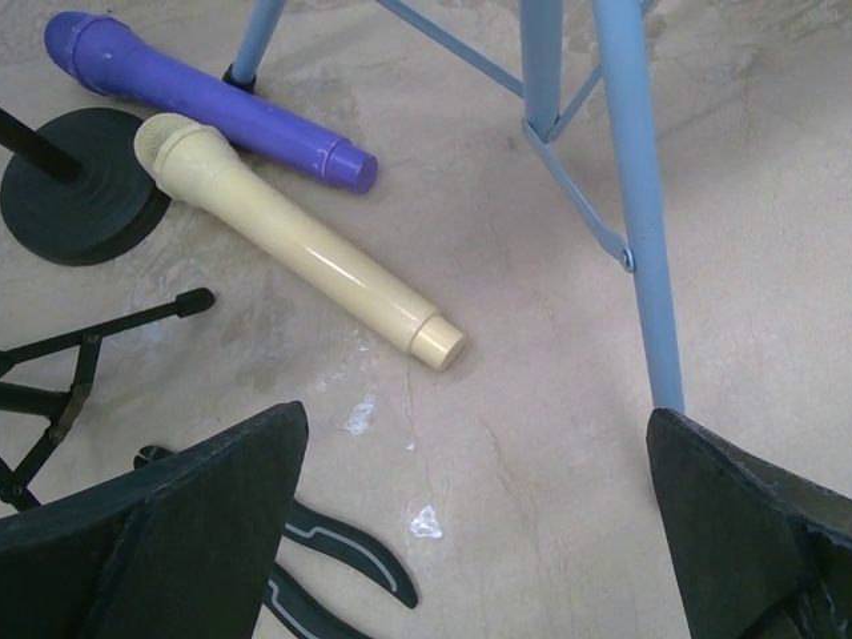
> Would shifting the gripper slightly rightward, as seen by the camera, bring it nearer to the tan microphone near x=297, y=245? Answer in JSON.
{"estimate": "no"}
> With the least rotation, the arm should get the tan microphone near x=297, y=245 off the edge of the image. Should the camera yaw left or right? Answer in JSON.
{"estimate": "right"}
